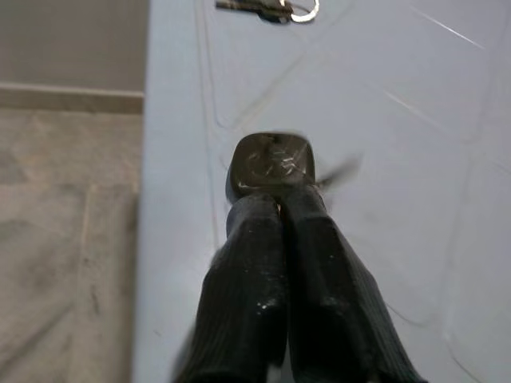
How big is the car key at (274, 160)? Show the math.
Physical size ≈ 3.5 cm
Opposite edges: (229, 171), (312, 152)
Size in pixels = √((312 - 229)² + (171 - 152)²) = 85 px
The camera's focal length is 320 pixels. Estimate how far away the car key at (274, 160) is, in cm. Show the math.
Distance = focal length × physical size / size in pixels = 320 × 3.5 / 85 = 13.2 cm
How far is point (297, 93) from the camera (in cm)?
16.8
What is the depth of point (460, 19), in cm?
25.3
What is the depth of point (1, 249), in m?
0.814
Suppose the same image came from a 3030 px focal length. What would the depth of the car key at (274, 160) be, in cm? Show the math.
Distance = focal length × physical size / size in pixels = 3030 × 3.5 / 85 = 124.8 cm
